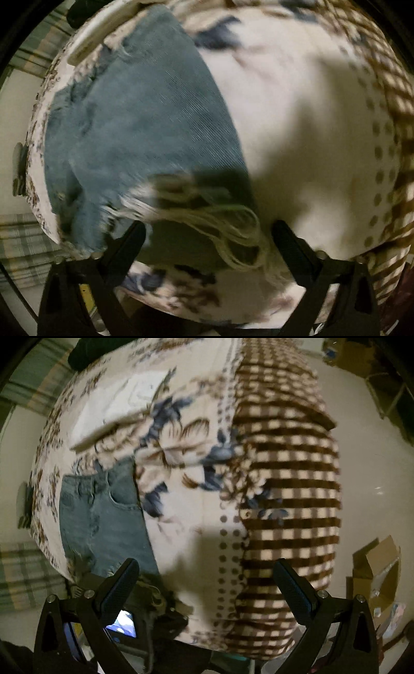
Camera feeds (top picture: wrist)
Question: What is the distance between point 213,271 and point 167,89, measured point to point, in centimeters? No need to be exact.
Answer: I get 16 cm.

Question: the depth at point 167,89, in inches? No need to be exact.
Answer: Maybe 5 in.

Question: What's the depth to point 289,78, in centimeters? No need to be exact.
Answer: Around 9 cm.

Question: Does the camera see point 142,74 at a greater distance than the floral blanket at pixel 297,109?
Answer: yes

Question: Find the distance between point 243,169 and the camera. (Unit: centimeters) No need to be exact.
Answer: Its depth is about 10 cm.

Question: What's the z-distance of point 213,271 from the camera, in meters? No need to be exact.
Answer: I'd say 0.11 m.

